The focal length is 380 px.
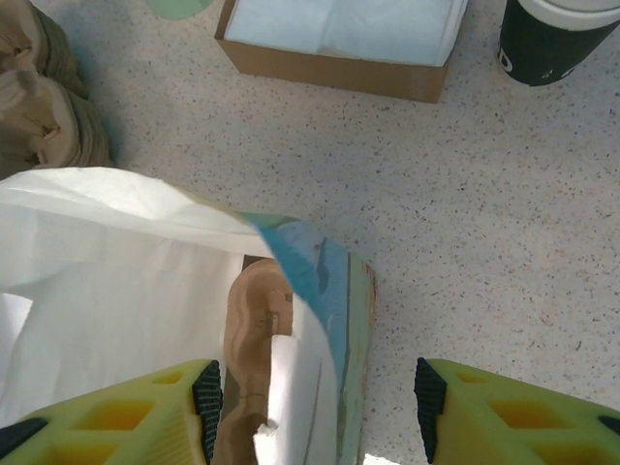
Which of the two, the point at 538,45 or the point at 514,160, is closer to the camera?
the point at 538,45

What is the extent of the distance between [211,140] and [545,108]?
313 mm

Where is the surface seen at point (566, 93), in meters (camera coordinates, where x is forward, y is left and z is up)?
(0.320, -0.217, 0.122)

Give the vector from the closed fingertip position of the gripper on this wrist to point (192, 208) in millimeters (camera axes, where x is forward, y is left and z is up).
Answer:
(5, 32, 42)

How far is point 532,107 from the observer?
0.325 metres

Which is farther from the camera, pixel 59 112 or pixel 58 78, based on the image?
pixel 58 78

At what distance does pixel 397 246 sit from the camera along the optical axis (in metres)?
0.334

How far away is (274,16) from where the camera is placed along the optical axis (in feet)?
1.124

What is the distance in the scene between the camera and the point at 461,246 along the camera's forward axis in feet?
1.055

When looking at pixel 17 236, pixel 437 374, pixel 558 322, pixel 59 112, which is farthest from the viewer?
pixel 59 112

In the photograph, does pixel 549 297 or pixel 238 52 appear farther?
pixel 238 52

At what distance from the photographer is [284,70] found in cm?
36.4

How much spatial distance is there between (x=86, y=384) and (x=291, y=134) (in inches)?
10.75

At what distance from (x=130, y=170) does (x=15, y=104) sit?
11.4 cm

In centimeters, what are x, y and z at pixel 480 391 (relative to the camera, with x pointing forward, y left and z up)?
(7.1, -3.2, -2.9)

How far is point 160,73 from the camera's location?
1.386ft

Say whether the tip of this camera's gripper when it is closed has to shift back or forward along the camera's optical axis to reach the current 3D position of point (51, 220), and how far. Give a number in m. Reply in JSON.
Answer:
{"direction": "forward", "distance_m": 0.065}

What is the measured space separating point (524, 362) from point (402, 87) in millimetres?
250

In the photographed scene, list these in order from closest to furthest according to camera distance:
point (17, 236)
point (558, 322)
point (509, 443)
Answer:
point (509, 443) → point (17, 236) → point (558, 322)

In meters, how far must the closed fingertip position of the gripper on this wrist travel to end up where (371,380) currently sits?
0.251

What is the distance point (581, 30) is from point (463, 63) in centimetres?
11.4

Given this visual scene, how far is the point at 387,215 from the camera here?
34.0 cm

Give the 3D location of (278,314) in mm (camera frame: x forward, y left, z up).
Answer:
(327, 28, -67)

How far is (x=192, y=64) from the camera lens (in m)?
0.414

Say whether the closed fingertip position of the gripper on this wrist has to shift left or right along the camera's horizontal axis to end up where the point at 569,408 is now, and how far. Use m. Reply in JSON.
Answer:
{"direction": "right", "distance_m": 0.043}

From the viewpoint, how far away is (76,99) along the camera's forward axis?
36.2cm

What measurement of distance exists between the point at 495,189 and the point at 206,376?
1.009 ft
